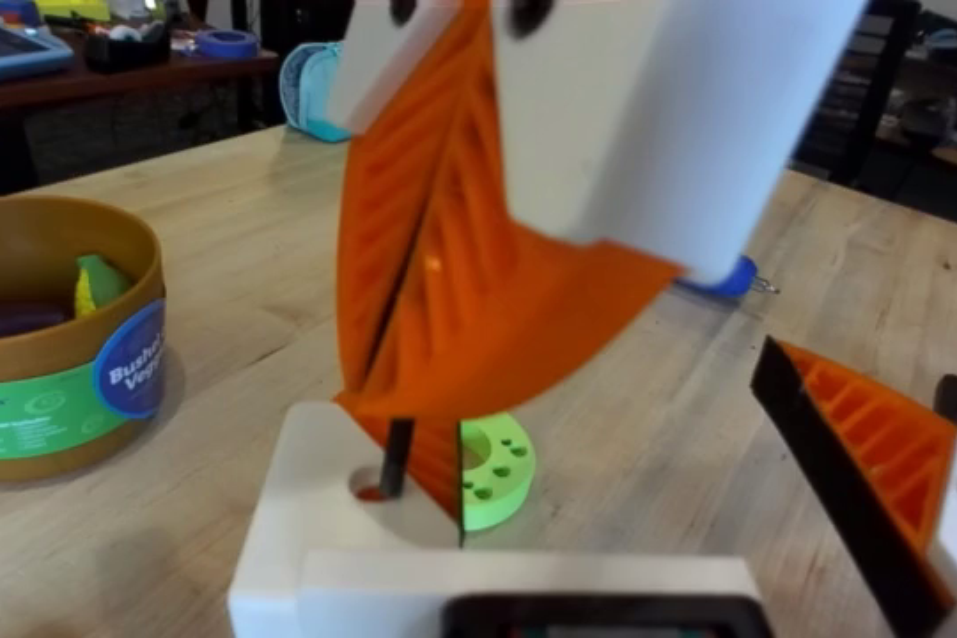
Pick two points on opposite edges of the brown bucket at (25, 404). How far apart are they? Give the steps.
Actual size ≈ 15.5 cm
Edge pixels: (31, 197), (31, 479)
Size in pixels = 479 - 197 = 282 px
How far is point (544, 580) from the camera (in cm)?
6.7
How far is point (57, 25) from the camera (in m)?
1.39
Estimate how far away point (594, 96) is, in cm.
8.6
